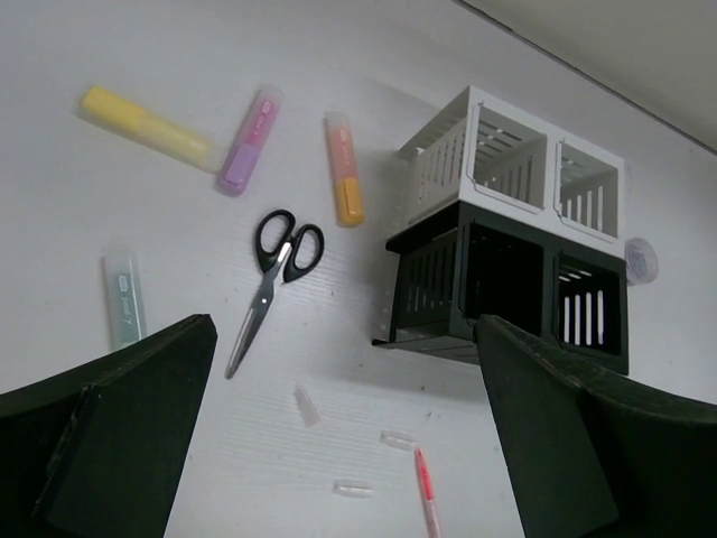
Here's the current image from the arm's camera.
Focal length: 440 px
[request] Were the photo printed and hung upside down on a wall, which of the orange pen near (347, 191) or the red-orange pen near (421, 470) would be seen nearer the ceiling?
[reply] the red-orange pen
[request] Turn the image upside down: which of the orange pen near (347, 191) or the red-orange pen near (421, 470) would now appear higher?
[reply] the red-orange pen
